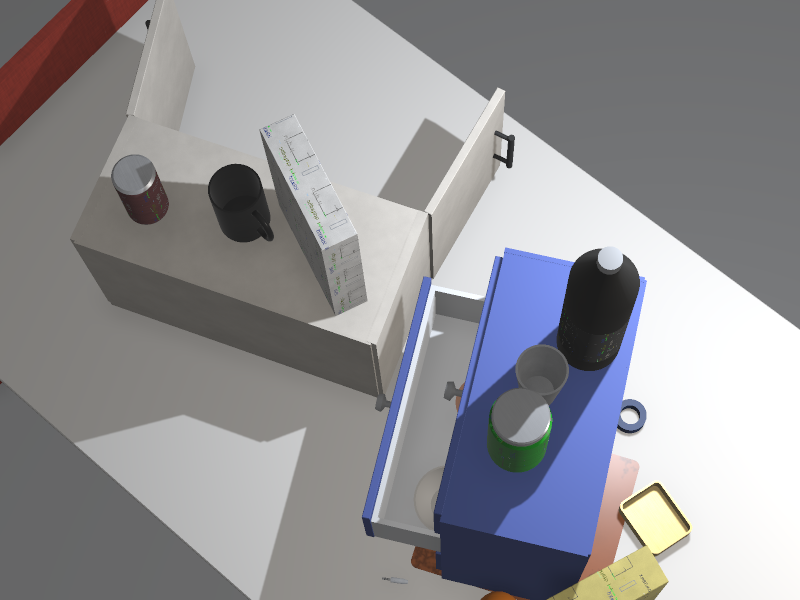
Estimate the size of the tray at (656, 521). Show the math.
True size ≈ 10.1 cm
Endpoints: (636, 492), (673, 544)
Size in the image = sqrt((673 - 636)^2 + (544 - 492)^2) = 64 px
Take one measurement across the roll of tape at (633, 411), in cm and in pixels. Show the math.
True size ≈ 5.5 cm
Endpoints: (629, 432), (636, 400)
Size in the image = sqrt((636 - 629)^2 + (432 - 400)^2) = 33 px
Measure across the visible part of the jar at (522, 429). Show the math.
True size ≈ 7.8 cm
Endpoints: (488, 427), (549, 432)
Size in the image = sqrt((549 - 488)^2 + (432 - 427)^2) = 61 px
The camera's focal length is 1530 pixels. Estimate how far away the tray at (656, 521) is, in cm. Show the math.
Distance from the camera = focal length * true size / size in the image = 1530 * 10.1 / 64 = 241.5 cm
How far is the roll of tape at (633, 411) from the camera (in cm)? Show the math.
Distance from the camera = focal length * true size / size in the image = 1530 * 5.5 / 33 = 255.0 cm
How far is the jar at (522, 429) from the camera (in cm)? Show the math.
Distance from the camera = focal length * true size / size in the image = 1530 * 7.8 / 61 = 195.6 cm
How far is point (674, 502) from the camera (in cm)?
244.8
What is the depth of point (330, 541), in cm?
247.3
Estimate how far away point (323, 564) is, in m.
2.461
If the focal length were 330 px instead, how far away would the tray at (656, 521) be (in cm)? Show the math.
Distance from the camera = focal length * true size / size in the image = 330 * 10.1 / 64 = 52.1 cm
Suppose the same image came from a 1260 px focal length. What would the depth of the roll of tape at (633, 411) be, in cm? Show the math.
Distance from the camera = focal length * true size / size in the image = 1260 * 5.5 / 33 = 210.0 cm
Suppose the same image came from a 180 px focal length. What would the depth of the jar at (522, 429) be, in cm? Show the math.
Distance from the camera = focal length * true size / size in the image = 180 * 7.8 / 61 = 23.0 cm
